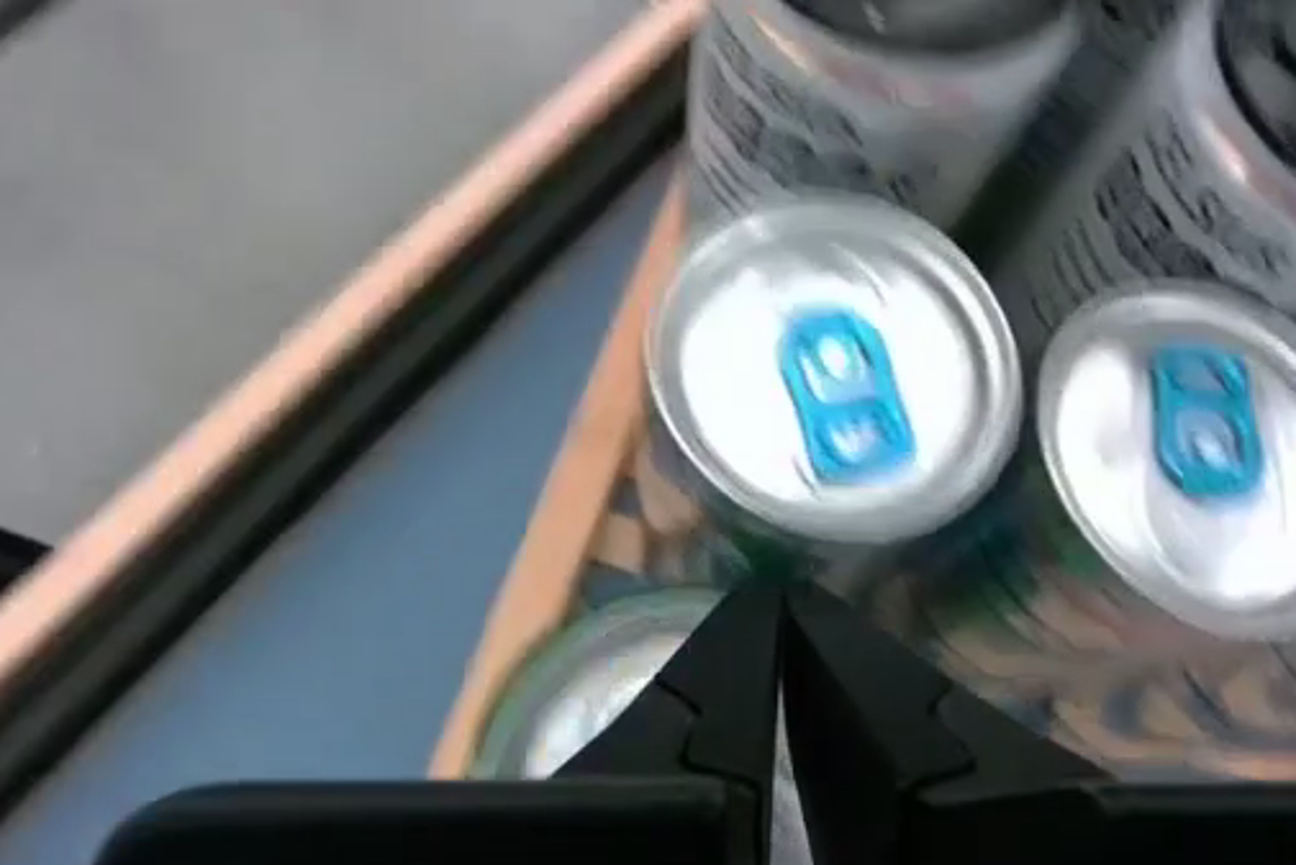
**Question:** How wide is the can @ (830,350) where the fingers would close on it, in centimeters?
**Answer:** 5.5

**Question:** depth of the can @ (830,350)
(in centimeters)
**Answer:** 12.0

